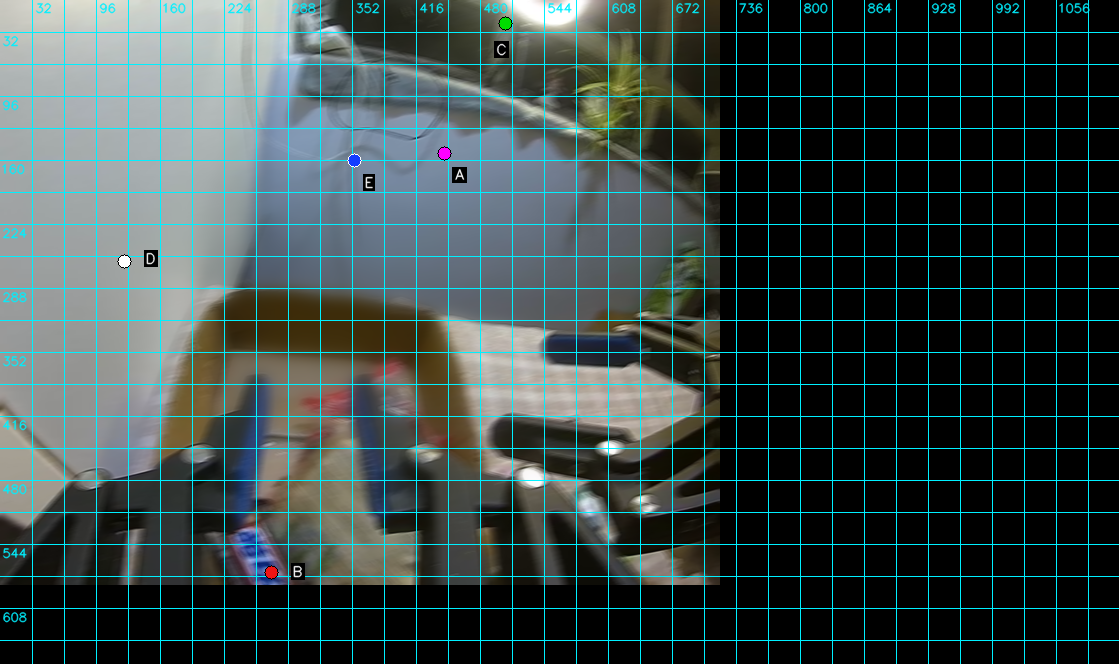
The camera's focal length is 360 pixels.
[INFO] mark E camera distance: 64.7 cm
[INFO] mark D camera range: 18.3 cm
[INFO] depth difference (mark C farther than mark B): 89.5 cm
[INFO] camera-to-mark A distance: 64.0 cm
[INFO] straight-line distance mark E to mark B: 64.4 cm
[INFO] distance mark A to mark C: 95.1 cm
